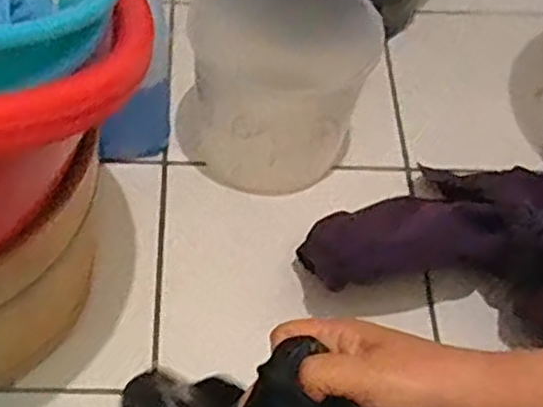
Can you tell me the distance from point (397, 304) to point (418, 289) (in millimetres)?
31

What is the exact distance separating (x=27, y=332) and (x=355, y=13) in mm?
519

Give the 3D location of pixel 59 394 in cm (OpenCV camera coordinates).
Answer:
(-21.3, 19.2, 70.4)

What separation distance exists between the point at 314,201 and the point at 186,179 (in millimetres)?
163

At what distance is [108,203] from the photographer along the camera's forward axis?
2.897ft

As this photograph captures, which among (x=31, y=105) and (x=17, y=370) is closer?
(x=31, y=105)

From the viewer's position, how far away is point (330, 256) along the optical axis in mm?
738

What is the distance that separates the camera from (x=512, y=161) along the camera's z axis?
1.284 m

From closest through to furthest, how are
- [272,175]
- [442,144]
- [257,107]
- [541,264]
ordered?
[541,264], [257,107], [272,175], [442,144]

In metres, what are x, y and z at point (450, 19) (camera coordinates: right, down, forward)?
(0.276, -0.281, 1.192)

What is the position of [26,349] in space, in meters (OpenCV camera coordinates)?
(-0.263, 0.156, 0.752)

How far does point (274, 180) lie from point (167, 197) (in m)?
0.134

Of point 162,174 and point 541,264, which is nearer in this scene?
point 541,264

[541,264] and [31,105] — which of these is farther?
[541,264]

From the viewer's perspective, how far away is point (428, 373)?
1.243ft

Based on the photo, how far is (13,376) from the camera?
743 mm

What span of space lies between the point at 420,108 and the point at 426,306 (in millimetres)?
539

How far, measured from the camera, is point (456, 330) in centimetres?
84.7

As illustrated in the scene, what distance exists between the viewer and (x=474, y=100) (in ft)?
4.131

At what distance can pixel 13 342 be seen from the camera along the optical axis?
0.742m

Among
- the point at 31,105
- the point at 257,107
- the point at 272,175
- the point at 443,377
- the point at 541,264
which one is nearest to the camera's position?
the point at 443,377

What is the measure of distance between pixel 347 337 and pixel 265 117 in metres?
0.443

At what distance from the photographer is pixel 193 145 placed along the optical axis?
92.1 centimetres
